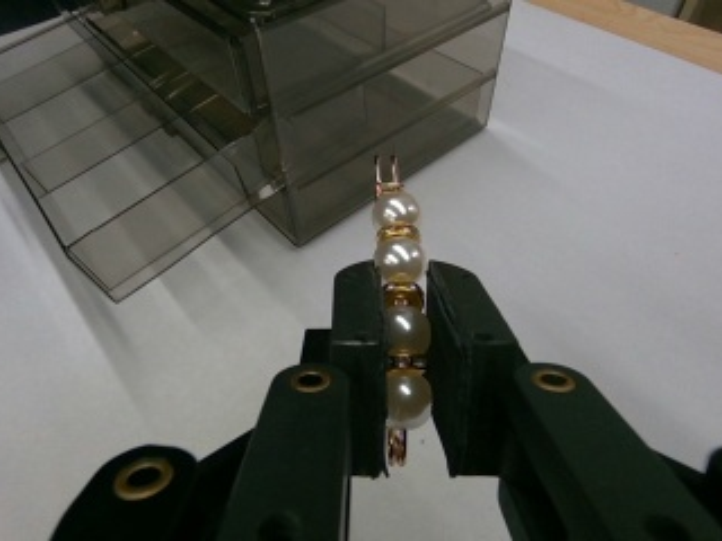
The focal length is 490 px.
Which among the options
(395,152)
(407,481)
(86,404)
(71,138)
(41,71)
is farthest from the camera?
(41,71)

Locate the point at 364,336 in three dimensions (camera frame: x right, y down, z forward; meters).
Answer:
(0.001, 0.010, 0.076)

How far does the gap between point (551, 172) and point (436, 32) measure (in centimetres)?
9.7

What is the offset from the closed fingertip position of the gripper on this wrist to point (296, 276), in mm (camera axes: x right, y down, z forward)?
(-37, -4, 107)

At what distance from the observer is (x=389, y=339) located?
0.092m

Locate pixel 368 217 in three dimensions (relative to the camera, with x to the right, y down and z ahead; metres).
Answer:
(0.004, -0.026, 0.240)

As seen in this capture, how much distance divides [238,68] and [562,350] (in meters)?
0.156

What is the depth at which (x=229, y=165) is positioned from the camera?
0.180 metres

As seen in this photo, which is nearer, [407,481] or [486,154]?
[407,481]

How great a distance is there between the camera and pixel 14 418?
0.183 metres

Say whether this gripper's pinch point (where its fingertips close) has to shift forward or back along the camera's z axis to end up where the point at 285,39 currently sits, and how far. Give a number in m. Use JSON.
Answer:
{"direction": "forward", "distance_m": 0.042}

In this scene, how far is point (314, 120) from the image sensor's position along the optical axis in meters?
0.184

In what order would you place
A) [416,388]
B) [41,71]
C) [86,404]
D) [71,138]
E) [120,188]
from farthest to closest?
[41,71]
[71,138]
[120,188]
[86,404]
[416,388]

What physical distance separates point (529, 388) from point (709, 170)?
0.820 ft

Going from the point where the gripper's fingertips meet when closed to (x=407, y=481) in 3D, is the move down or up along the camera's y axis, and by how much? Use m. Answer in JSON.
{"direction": "down", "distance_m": 0.064}

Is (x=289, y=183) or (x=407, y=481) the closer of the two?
(x=407, y=481)

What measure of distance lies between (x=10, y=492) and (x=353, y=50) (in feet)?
0.642

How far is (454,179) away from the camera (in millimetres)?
254

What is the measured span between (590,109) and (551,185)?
7.4 cm

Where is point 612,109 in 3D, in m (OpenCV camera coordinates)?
(0.147, -0.094, 0.285)

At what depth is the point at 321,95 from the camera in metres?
0.180

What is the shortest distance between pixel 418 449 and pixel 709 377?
112 millimetres

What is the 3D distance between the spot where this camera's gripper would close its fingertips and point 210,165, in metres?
0.098

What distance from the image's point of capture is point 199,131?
0.247 meters

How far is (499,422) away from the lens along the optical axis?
74 millimetres

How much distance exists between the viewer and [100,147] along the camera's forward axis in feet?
0.930
